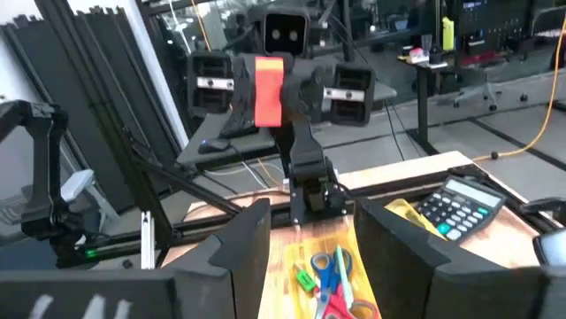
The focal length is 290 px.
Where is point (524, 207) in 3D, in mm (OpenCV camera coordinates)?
(425, 87, 509)

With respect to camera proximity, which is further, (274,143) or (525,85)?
(525,85)

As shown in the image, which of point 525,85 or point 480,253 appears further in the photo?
point 525,85

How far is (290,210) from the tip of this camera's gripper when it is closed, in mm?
551

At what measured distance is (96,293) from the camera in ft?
0.117

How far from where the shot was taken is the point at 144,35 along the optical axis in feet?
9.897

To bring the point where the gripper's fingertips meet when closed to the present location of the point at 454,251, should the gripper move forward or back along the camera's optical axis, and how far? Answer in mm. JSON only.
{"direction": "back", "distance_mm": 45}

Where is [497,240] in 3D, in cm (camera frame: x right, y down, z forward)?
(36.2, 14.1, 49.0)

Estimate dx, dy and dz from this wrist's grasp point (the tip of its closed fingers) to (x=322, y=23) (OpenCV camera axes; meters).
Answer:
(0.025, -0.160, 0.189)

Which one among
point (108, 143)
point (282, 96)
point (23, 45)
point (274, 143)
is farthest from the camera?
point (23, 45)

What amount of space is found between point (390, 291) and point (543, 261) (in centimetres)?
36.6

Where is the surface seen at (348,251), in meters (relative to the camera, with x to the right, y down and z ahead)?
(0.110, 0.170, 0.528)

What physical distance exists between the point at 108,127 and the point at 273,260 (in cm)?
40.7

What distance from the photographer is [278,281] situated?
0.511 metres

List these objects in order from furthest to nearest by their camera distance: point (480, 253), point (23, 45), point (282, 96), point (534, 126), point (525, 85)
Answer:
point (525, 85)
point (534, 126)
point (23, 45)
point (480, 253)
point (282, 96)

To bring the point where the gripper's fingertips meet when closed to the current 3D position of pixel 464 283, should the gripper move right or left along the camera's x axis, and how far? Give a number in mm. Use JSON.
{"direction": "right", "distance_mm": 20}

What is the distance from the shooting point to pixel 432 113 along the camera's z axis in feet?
10.746

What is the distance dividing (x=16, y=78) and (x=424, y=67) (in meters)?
3.180

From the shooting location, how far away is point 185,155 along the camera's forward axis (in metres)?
1.011

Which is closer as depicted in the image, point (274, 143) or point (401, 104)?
point (274, 143)

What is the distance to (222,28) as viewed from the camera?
335.6 centimetres

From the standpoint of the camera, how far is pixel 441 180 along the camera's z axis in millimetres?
653

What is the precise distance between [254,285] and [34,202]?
74.1 centimetres

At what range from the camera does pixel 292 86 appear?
0.244m

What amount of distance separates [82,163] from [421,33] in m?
3.736

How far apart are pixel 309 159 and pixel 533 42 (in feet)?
7.094

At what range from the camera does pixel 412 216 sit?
0.541 m
